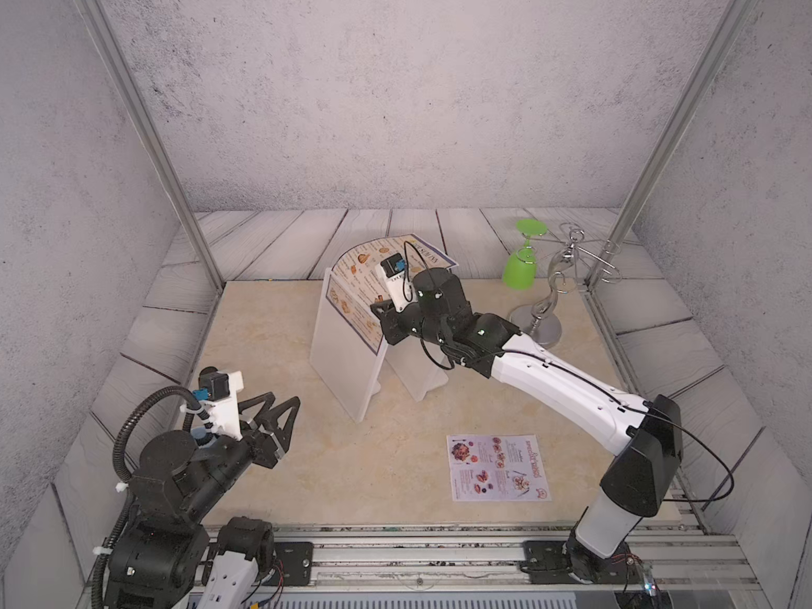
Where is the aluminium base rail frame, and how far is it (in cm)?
(462, 558), 75.8 cm
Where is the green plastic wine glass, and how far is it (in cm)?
(519, 266), 102.4 cm
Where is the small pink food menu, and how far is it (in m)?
(499, 467), 0.870 m
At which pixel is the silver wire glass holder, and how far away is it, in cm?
(583, 260), 91.0 cm
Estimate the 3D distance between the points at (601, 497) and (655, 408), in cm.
16.5
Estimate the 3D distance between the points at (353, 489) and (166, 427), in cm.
50.6
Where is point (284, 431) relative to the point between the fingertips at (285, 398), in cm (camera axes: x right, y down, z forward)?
0.9, 3.8, -4.7
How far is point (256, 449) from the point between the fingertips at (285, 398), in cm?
10.5
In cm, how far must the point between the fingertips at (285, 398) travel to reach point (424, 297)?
26.8
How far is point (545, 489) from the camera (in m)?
0.838
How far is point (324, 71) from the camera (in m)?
0.828
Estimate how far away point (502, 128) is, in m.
0.918
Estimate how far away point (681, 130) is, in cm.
88.4
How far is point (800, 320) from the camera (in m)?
0.644
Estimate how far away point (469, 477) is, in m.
0.851
